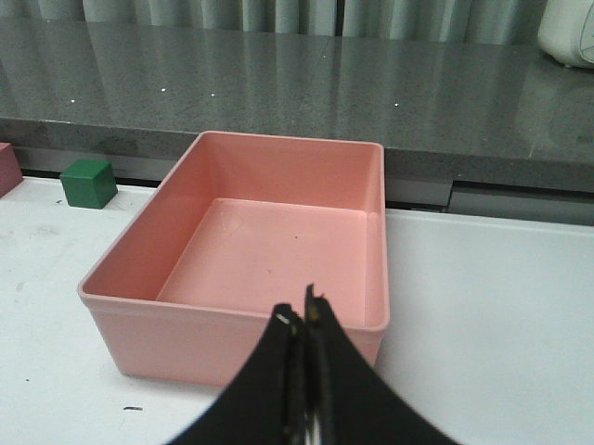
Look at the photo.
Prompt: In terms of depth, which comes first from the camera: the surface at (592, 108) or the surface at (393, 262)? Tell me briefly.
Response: The surface at (393, 262).

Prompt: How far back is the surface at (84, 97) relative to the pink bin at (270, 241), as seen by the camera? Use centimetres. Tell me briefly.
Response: About 15.6 centimeters.

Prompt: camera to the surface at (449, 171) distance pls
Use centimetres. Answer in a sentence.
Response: That's 59.8 centimeters.

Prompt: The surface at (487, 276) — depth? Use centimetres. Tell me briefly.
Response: Approximately 52.4 centimeters.

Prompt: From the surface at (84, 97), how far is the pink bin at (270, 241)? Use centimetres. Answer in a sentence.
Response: They're about 39.9 centimeters apart.

